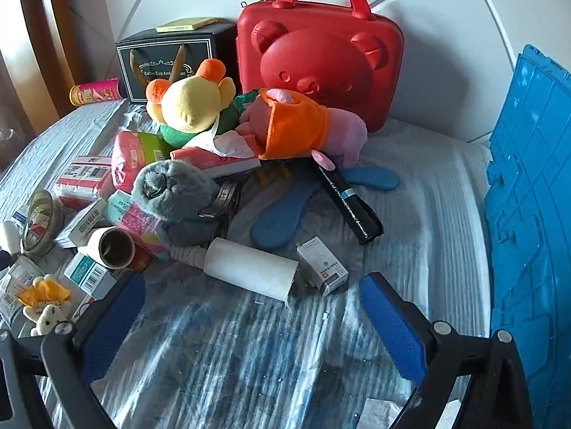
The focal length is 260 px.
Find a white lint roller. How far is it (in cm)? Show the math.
Location: (252, 269)
Opposite edges: (226, 282), (238, 244)
Size in the image = sqrt((238 - 226)^2 + (282 - 244)^2) = 40 px
True size: about 4.4 cm
Depth = focal length * true size / size in the image = 260 * 4.4 / 40 = 28.6 cm
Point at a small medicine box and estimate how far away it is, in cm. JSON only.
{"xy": [322, 265], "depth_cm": 27.4}
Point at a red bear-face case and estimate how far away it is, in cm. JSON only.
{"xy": [320, 55], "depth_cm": 35.5}
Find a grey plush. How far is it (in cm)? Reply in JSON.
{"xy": [175, 191], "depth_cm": 26.2}
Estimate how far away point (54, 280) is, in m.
0.267
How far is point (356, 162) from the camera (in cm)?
38.3
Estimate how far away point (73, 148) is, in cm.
50.5
